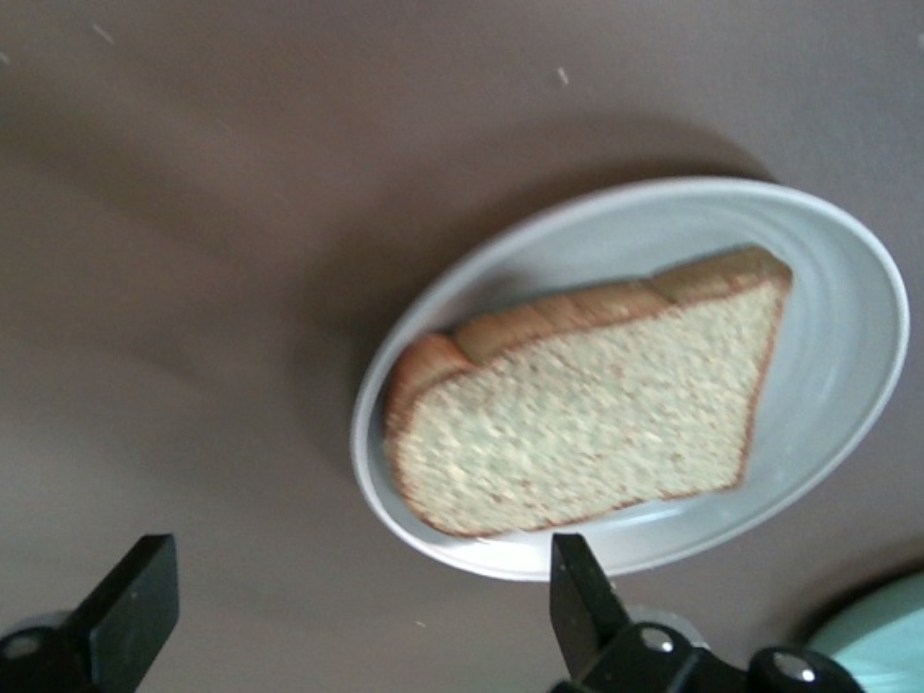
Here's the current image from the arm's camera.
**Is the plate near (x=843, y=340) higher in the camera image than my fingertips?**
yes

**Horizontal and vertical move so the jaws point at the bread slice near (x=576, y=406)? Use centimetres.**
7.1 centimeters to the right, 2.2 centimeters up

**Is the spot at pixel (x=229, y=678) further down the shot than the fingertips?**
yes

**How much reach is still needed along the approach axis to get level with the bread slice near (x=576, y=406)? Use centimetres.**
about 6.2 centimeters

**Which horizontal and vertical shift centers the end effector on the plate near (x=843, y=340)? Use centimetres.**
17.2 centimeters to the right, 4.4 centimeters up

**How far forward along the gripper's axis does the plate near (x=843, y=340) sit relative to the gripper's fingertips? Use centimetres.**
about 7.3 centimeters

